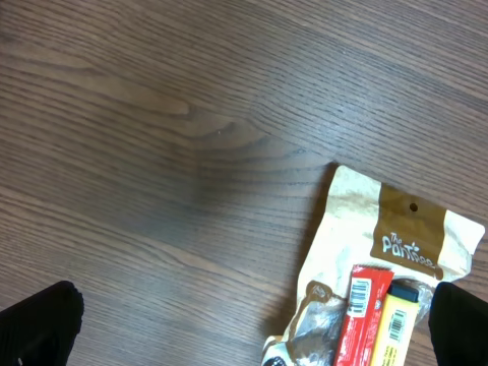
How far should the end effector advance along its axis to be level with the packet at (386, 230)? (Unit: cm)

15

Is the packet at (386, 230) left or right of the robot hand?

right

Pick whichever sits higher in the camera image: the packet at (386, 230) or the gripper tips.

the packet at (386, 230)

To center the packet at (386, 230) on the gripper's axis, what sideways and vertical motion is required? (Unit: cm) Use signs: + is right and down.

(11, 8)

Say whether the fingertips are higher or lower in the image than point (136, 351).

higher

